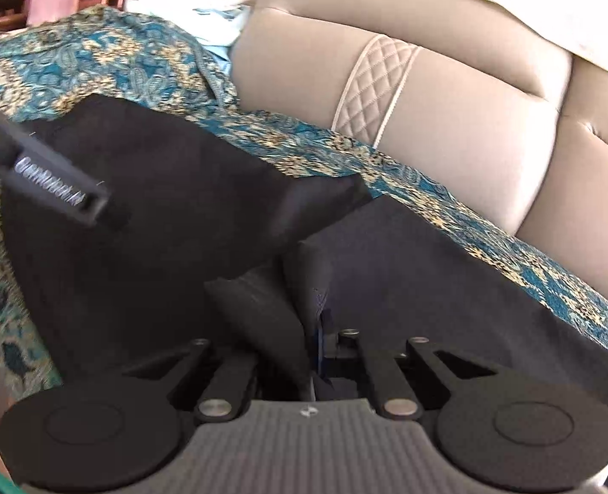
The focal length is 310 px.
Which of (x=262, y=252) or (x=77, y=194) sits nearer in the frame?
(x=77, y=194)

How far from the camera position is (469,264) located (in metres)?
0.211

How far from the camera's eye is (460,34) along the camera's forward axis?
16.63 inches

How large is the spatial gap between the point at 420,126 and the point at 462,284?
35.4 cm

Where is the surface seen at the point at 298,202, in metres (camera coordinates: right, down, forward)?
(-0.004, -0.032, 0.226)

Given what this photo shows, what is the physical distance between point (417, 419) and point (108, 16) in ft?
2.243

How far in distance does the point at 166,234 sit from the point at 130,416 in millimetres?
157

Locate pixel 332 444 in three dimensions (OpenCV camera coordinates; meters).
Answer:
(0.005, 0.034, 0.047)

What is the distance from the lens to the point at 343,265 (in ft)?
0.617

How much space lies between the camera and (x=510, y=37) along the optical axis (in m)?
0.384

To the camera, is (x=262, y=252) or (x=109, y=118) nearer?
(x=262, y=252)

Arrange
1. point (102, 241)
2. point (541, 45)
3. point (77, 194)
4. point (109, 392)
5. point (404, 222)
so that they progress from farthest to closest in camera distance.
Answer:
point (541, 45)
point (404, 222)
point (102, 241)
point (77, 194)
point (109, 392)

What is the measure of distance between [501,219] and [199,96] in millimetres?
583

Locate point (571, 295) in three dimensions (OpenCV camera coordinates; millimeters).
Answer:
(312, 60, 272)

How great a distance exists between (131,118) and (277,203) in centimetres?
20.3

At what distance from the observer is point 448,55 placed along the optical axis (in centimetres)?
44.9

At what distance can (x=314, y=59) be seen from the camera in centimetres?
51.0

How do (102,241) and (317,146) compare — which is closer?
(102,241)

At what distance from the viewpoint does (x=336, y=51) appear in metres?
0.491

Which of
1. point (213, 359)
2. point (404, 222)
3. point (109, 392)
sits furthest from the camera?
point (404, 222)

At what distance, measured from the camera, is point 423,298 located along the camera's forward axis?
17.9cm

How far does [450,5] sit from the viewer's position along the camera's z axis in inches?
16.08

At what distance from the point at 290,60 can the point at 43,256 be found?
54.0 centimetres
